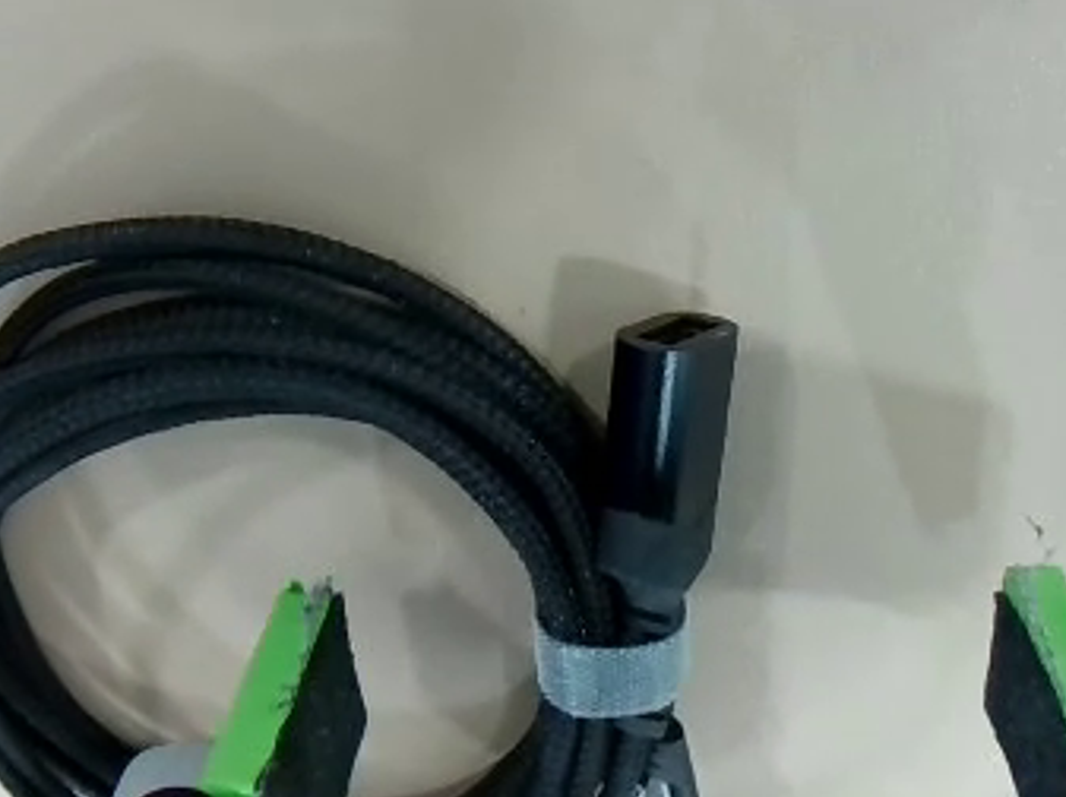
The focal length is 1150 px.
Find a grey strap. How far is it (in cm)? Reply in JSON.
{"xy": [583, 678], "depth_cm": 13.8}
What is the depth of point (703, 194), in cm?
13.8
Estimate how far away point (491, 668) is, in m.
0.17
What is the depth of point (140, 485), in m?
0.15
